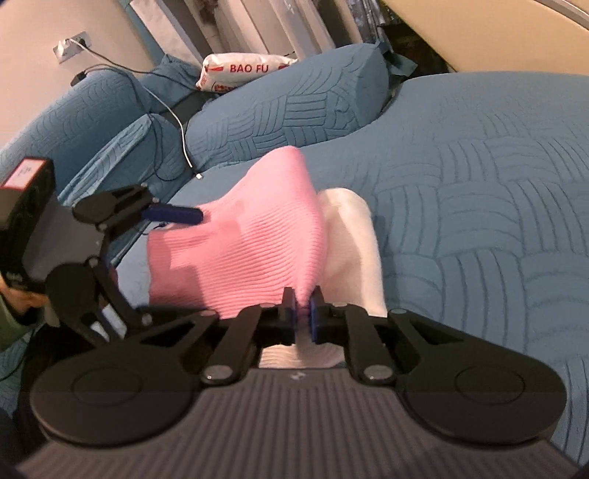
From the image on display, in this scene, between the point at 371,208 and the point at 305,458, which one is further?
the point at 371,208

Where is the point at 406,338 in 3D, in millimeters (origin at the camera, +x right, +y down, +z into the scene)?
(32, 28, 74)

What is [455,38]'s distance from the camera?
1.594 ft

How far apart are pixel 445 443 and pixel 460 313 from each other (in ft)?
0.449

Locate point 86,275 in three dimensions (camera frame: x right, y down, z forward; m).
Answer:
(-0.198, 0.029, 0.196)

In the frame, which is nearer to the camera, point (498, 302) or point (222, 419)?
point (222, 419)

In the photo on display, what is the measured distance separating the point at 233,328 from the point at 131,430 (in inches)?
1.96

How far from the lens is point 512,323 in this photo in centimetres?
12.5

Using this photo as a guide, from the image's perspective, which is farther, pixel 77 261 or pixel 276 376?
pixel 77 261

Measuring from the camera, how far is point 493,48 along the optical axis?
0.440 metres

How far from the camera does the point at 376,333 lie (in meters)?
0.081

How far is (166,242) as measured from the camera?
0.260 m

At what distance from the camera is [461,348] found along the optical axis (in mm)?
63

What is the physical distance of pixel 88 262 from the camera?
0.207 meters

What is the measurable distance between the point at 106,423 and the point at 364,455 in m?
0.051

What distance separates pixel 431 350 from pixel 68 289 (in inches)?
10.56

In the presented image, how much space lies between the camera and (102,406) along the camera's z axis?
40 millimetres
